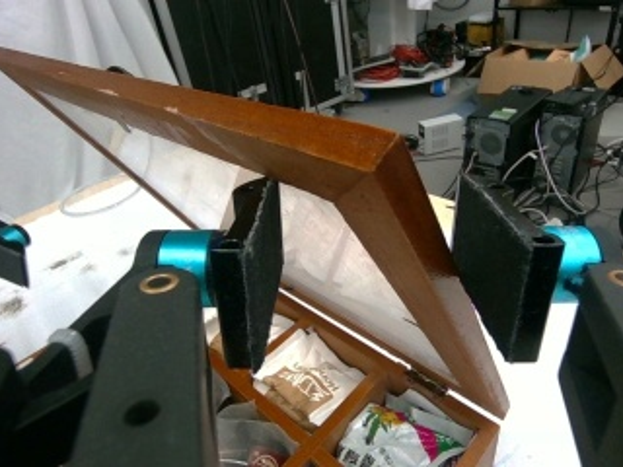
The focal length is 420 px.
depth of the point at (306, 429): 225 millimetres
the point at (113, 53) z distance from camera: 1723 millimetres
the point at (398, 355) distance from lens: 230 millimetres
the point at (608, 285) distance from lens: 68 millimetres
farther from viewpoint the point at (328, 49) vs the point at (616, 306): the point at (328, 49)
camera depth of the point at (542, 174): 1530 millimetres
